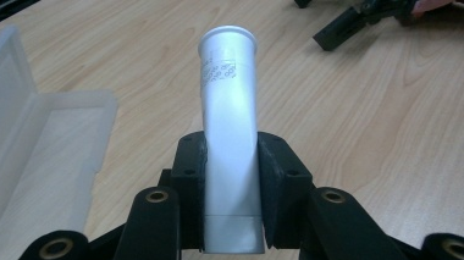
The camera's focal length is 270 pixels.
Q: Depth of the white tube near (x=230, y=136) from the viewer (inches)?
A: 3.7 in.
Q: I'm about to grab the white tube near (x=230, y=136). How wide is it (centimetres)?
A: 1.8 cm.
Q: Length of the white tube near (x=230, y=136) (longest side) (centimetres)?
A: 8.7 cm.
